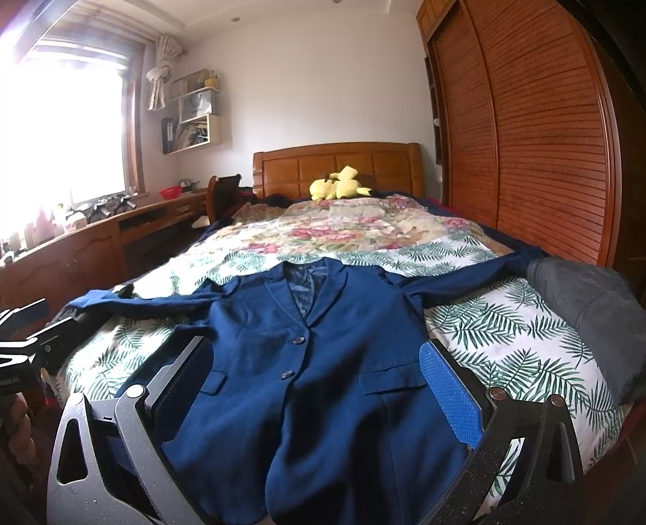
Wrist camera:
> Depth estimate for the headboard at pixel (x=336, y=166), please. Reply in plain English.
The distance between the lens and the headboard at pixel (x=336, y=166) is 75.5 inches.
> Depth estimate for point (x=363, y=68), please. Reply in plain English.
The distance between the lens and point (x=363, y=68) is 64.4 inches.
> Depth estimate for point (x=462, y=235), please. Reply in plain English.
The distance between the lens and point (x=462, y=235) is 30.0 inches.
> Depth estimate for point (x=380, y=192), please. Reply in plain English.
The distance between the lens and point (x=380, y=192) is 68.2 inches.
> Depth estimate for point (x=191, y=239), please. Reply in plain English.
The distance between the lens and point (x=191, y=239) is 61.4 inches.
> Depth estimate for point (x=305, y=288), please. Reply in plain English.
The distance between the lens and point (x=305, y=288) is 24.3 inches.
